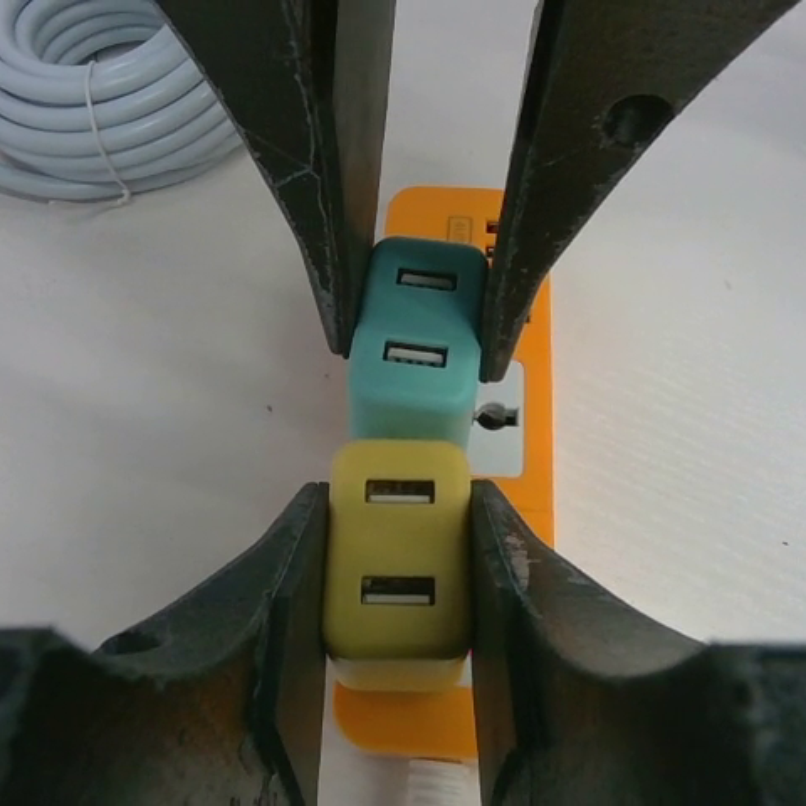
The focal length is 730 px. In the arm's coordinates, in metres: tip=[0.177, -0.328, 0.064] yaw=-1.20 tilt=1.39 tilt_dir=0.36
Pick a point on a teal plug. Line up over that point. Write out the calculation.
Teal plug: pixel (413, 345)
Where the gripper would land: (402, 496)
Error right in the image ≈ 0.002 m
Error up in the image ≈ 0.024 m
Image right, in the arm's axes = (cos(yaw), sin(yaw)) = (cos(-1.20), sin(-1.20)) = (0.362, -0.932)
Image up, in the arm's axes = (-sin(yaw), cos(yaw)) = (0.932, 0.362)
Move = error right × image right + error up × image up = 0.002 × (0.362, -0.932) + 0.024 × (0.932, 0.362) = (0.023, 0.007) m
Goal = tip + move = (0.177, -0.328) + (0.023, 0.007) = (0.200, -0.321) m
Distance to move = √(0.023² + 0.007²) = 0.024 m
Lined up already (within 0.02 m)? 0.024 ≥ 0.02, so no
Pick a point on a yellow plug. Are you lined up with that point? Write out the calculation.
Yellow plug: pixel (400, 563)
Where the gripper would land: (402, 496)
Error right in the image ≈ -0.001 m
Error up in the image ≈ -0.020 m
Image right, in the arm's axes = (cos(yaw), sin(yaw)) = (cos(-1.20), sin(-1.20)) = (0.362, -0.932)
Image up, in the arm's axes = (-sin(yaw), cos(yaw)) = (0.932, 0.362)
Move = error right × image right + error up × image up = -0.001 × (0.362, -0.932) + (-0.020) × (0.932, 0.362) = (-0.019, -0.006) m
Goal = tip + move = (0.177, -0.328) + (-0.019, -0.006) = (0.158, -0.334) m
Distance to move = √((-0.019)² + (-0.006)²) = 0.01992 m
Lined up (within 0.02 m)? 0.01992 < 0.02, so yes
